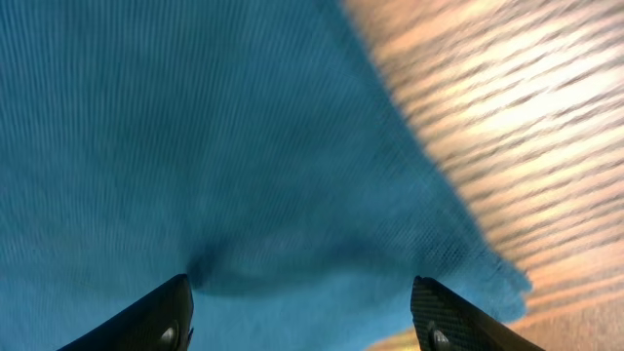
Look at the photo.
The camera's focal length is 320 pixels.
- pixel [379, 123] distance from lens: 0.083 metres
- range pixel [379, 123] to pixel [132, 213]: 0.075 metres
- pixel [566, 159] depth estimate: 0.096 metres
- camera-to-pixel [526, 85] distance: 0.082 metres
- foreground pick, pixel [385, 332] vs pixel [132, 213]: pixel [132, 213]
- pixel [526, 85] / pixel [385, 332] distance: 0.110 metres
